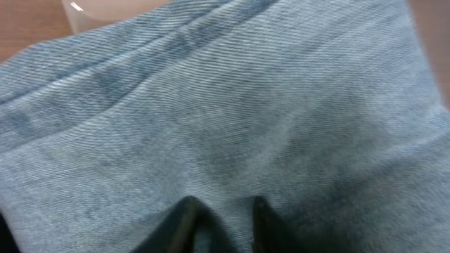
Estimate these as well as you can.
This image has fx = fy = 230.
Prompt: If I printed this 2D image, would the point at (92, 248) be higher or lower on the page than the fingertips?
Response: lower

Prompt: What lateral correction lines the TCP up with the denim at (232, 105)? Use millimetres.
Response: right 4

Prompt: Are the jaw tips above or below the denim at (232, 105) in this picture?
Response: below

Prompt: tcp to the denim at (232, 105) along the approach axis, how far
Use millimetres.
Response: 30

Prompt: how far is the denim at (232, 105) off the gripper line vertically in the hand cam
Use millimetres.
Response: up 34

